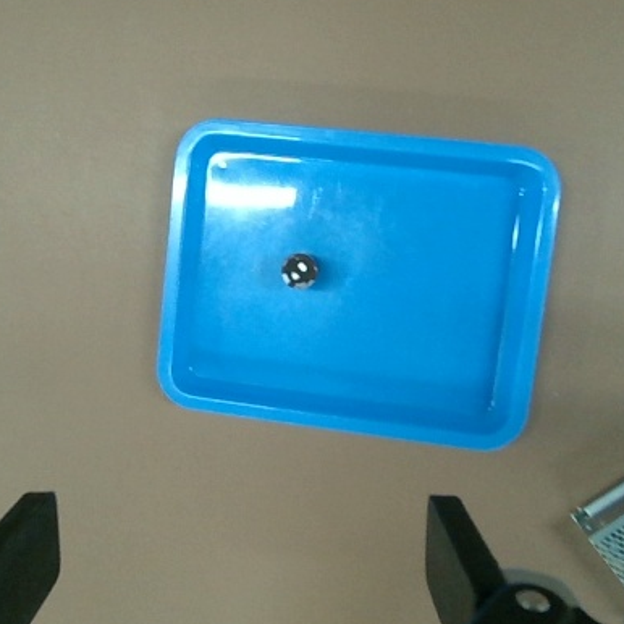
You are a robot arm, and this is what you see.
Ignoring sideways offset, the blue tray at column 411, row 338 is ahead of the fingertips along the gripper's pointing direction by 0.413 m.
Taken left-right from the claw, the blue tray is located 0.129 m to the right.
